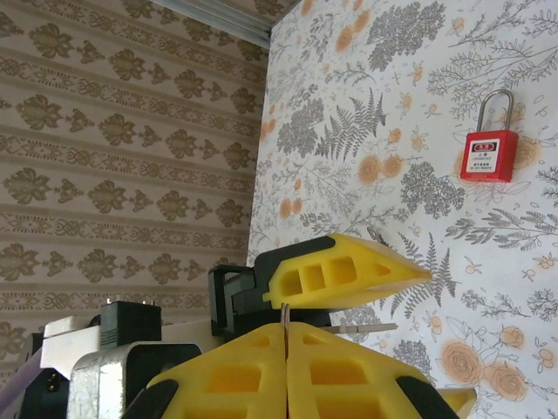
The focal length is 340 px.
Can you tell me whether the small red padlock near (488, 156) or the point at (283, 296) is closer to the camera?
the point at (283, 296)
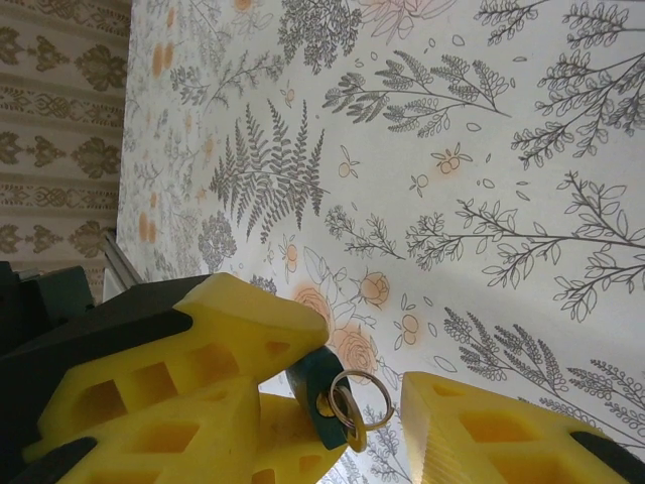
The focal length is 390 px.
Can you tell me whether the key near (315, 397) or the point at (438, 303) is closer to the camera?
the key near (315, 397)
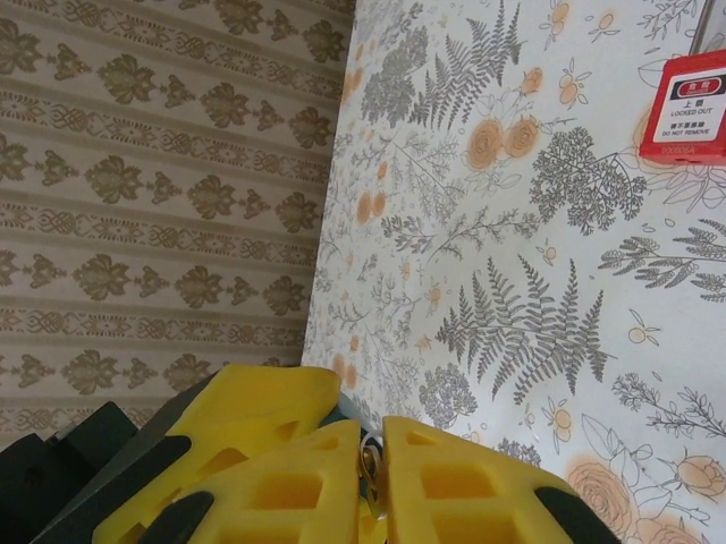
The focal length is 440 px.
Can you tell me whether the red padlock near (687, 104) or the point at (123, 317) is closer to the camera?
the red padlock near (687, 104)
